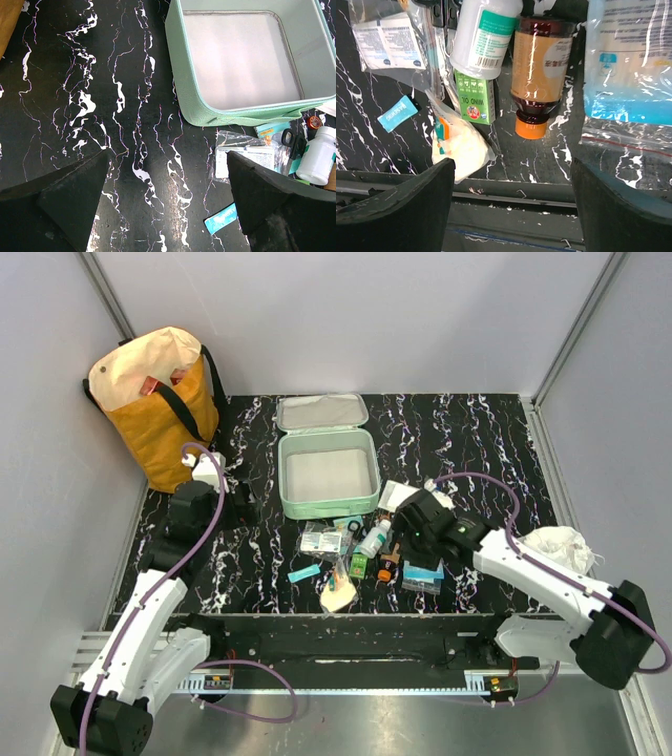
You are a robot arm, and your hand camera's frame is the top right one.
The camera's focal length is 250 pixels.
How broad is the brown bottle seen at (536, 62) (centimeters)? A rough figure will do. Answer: 4 cm
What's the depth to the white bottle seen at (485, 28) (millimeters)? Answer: About 181 mm from the camera.
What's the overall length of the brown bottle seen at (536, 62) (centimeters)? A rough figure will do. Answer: I'd guess 10 cm.
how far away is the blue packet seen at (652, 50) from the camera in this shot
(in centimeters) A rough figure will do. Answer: Its depth is about 17 cm.
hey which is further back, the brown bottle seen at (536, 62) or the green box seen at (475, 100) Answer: I'd go with the green box.
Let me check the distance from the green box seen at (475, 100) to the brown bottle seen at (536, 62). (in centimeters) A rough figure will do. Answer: Best guess: 9 cm.
